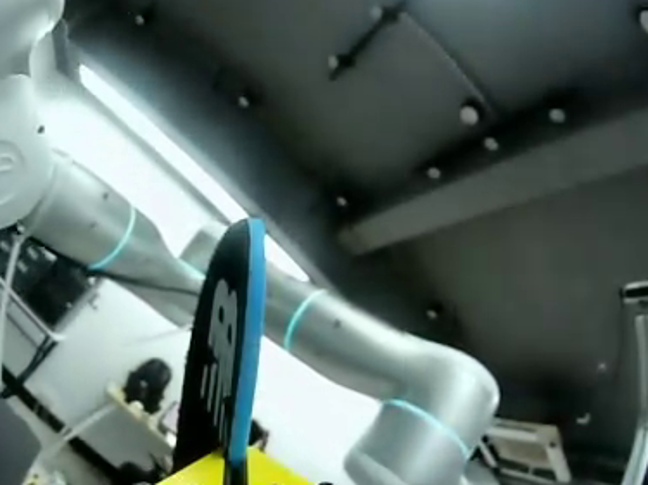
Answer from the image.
(1) Looking at this photo, what's the depth of point (298, 163)? Use meters.
Solution: 3.49
(2) What is the depth value of point (330, 69)? Use meters.
Solution: 2.45
(3) Has point (550, 261) got more than 4 m of space between it and the camera? True or false?
Solution: False.
(4) Which sits in front relative to the camera, point (213, 81) or point (285, 26)?
Solution: point (285, 26)
(5) i need the depth for point (95, 52)
Use meters.
Solution: 2.83
(6) distance camera point (247, 87)
Use meters.
Solution: 3.15
